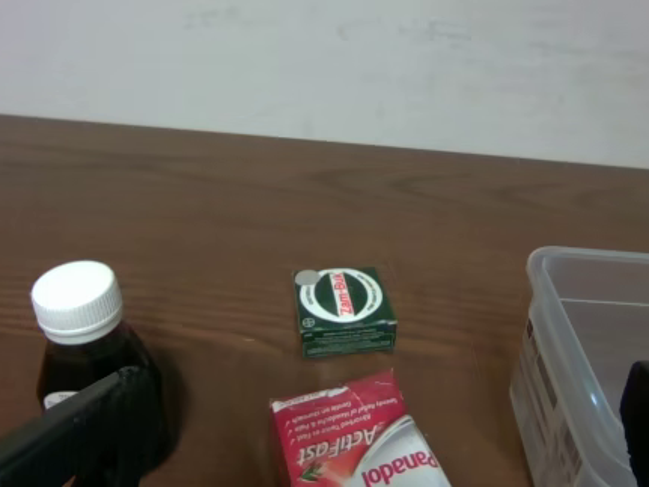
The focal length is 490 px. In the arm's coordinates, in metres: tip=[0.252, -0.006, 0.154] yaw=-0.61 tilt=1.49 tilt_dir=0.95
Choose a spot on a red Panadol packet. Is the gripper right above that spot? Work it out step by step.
Red Panadol packet: at (353, 441)
Going straight down, the gripper lands: below the picture
Error right in the picture ≈ 0.005 m
Error up in the picture ≈ 0.082 m
Picture right, in the arm's axes = (cos(yaw), sin(yaw)) = (cos(-0.61), sin(-0.61)) = (0.820, -0.573)
Picture up, in the arm's axes = (-sin(yaw), cos(yaw)) = (0.573, 0.820)
Move = error right × picture right + error up × picture up = 0.005 × (0.820, -0.573) + 0.082 × (0.573, 0.820) = (0.051, 0.064) m
Goal = tip + move = (0.252, -0.006) + (0.051, 0.064) = (0.303, 0.058) m
Length of the move = √(0.051² + 0.064²) = 0.082 m
Lined up (within 0.02 m)? 0.082 ≥ 0.02, so no
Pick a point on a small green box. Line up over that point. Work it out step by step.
Small green box: at (347, 315)
Going straight down, the gripper lands: below the picture
Error right in the picture ≈ -0.003 m
Error up in the picture ≈ 0.179 m
Picture right, in the arm's axes = (cos(yaw), sin(yaw)) = (cos(-0.61), sin(-0.61)) = (0.820, -0.573)
Picture up, in the arm's axes = (-sin(yaw), cos(yaw)) = (0.573, 0.820)
Move = error right × picture right + error up × picture up = -0.003 × (0.820, -0.573) + 0.179 × (0.573, 0.820) = (0.100, 0.148) m
Goal = tip + move = (0.252, -0.006) + (0.100, 0.148) = (0.352, 0.142) m
Length of the move = √(0.100² + 0.148²) = 0.179 m
Lined up before the move (within 0.02 m)? 0.179 ≥ 0.02, so no
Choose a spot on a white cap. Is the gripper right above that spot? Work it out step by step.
White cap: at (76, 293)
Going straight down, the gripper lands: below the picture
Error right in the picture ≈ -0.114 m
Error up in the picture ≈ 0.086 m
Picture right, in the arm's axes = (cos(yaw), sin(yaw)) = (cos(-0.61), sin(-0.61)) = (0.820, -0.573)
Picture up, in the arm's axes = (-sin(yaw), cos(yaw)) = (0.573, 0.820)
Move = error right × picture right + error up × picture up = -0.114 × (0.820, -0.573) + 0.086 × (0.573, 0.820) = (-0.044, 0.136) m
Goal = tip + move = (0.252, -0.006) + (-0.044, 0.136) = (0.208, 0.130) m
Length of the move = √((-0.044)² + 0.136²) = 0.143 m
Lined up (within 0.02 m)? 0.143 ≥ 0.02, so no
